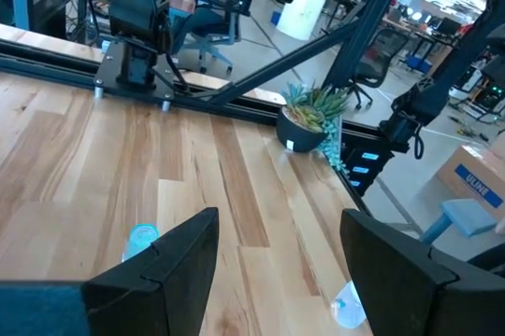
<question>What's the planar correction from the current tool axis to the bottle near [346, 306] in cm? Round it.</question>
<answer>Right: 8cm; down: 18cm</answer>
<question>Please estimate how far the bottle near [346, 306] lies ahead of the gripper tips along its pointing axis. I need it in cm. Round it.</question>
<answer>14cm</answer>
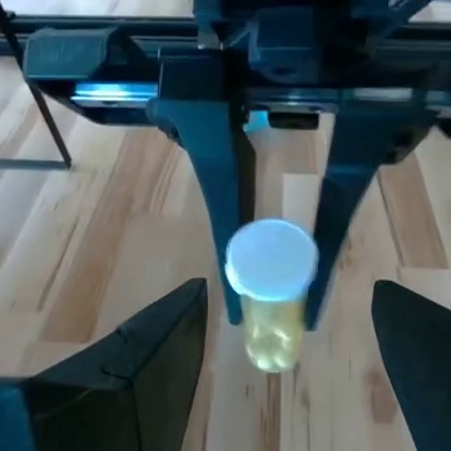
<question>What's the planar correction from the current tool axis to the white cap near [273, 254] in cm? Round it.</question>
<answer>Left: 1cm; up: 1cm</answer>
